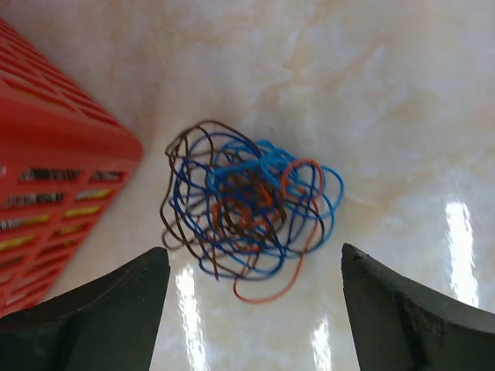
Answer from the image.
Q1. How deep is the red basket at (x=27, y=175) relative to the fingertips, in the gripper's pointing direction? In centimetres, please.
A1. 2.1 cm.

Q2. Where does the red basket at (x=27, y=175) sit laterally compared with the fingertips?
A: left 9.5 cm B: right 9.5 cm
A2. A: left 9.5 cm

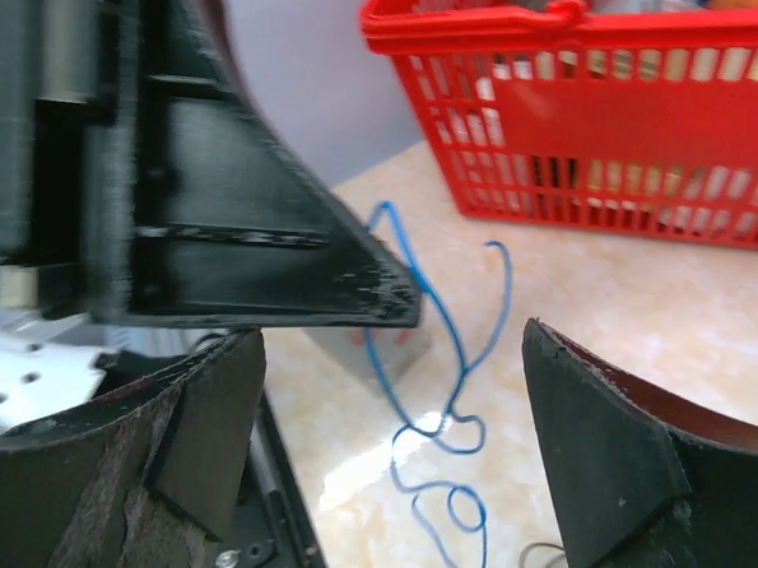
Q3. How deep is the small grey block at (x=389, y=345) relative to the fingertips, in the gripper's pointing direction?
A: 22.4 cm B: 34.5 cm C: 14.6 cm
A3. C: 14.6 cm

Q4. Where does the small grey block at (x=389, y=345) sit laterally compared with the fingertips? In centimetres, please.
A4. Left 1.2 cm.

